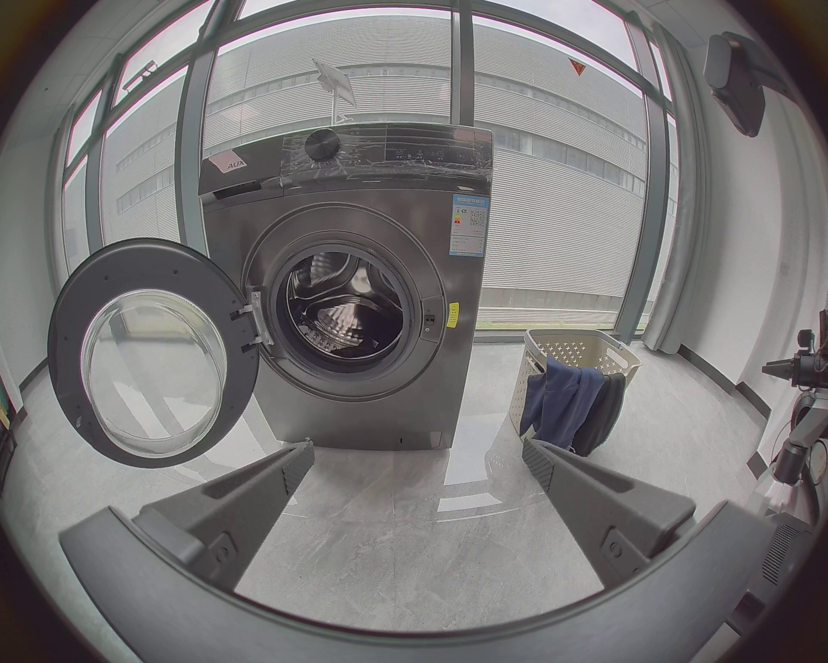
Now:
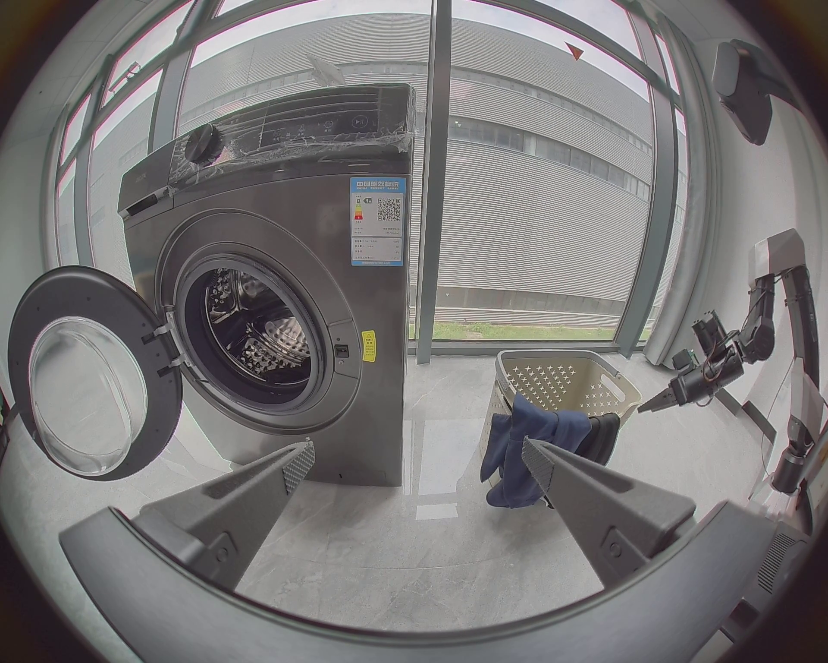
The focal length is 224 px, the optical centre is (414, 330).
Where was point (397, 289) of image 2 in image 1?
[477, 273]
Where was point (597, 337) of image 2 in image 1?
[598, 328]
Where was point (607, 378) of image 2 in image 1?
[612, 351]
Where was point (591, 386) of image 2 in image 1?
[599, 358]
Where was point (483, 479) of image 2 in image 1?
[520, 435]
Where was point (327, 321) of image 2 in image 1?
[421, 296]
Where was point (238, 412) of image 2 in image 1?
[313, 385]
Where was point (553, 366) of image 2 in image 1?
[567, 343]
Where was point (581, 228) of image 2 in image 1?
[583, 229]
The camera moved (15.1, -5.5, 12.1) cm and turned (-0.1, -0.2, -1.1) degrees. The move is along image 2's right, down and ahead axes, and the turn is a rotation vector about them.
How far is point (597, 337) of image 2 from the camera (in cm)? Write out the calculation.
Same point in image 1: (598, 328)
Lens distortion: too large to triangulate
Estimated depth ≈ 136.3 cm
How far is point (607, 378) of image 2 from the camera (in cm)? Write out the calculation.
Same point in image 1: (612, 351)
Lens distortion: too large to triangulate
Estimated depth ≈ 53.9 cm
